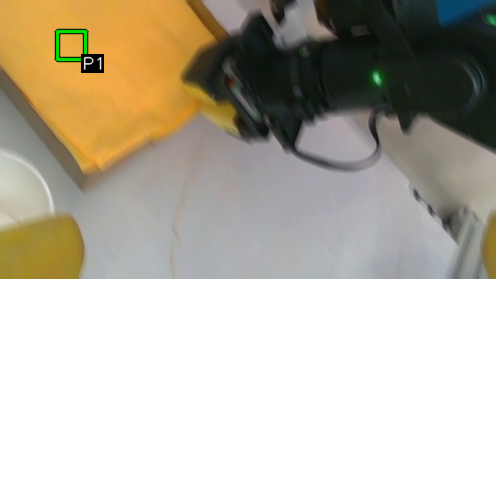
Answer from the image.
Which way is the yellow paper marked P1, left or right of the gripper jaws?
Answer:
left
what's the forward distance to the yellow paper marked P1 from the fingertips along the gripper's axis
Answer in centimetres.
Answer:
28.9 centimeters
